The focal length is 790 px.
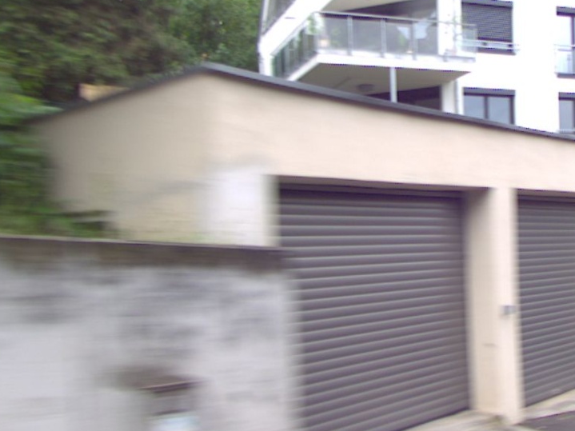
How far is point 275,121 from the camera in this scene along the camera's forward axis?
5508mm

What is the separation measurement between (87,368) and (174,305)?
1.68 feet

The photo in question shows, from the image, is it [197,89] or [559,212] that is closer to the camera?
[197,89]

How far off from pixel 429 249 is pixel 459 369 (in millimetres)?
1196

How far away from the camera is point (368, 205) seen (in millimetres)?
6589

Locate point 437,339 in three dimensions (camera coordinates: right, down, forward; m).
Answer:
(1.38, 1.09, 7.14)

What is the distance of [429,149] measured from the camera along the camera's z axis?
22.0 feet

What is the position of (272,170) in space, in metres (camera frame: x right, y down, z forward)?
(-0.09, -0.28, 5.42)

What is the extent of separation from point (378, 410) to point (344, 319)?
34.2 inches

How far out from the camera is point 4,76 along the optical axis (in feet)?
21.7

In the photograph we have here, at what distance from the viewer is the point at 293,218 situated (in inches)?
234

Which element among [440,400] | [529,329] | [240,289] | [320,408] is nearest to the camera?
[240,289]

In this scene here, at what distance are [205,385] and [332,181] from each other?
244cm

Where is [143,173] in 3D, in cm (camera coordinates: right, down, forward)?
(-97, -27, 570)

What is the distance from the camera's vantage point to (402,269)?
6.84 m

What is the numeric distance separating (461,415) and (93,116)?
13.3ft

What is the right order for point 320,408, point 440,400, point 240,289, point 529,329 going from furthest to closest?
point 529,329
point 440,400
point 320,408
point 240,289

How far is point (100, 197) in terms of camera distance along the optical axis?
5.29 meters

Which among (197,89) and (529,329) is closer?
(197,89)

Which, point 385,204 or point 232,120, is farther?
point 385,204

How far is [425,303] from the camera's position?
7062 mm

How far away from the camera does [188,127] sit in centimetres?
534

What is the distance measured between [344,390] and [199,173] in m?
2.11
